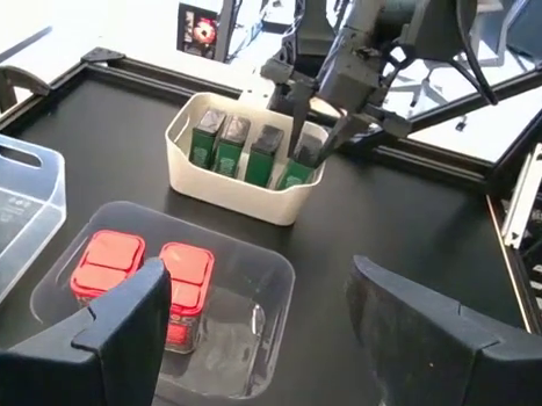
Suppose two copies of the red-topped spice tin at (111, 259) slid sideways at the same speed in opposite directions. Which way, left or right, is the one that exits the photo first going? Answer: left
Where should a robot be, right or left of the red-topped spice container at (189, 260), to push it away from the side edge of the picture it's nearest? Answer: left
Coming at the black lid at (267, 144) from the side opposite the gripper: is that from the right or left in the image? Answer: right
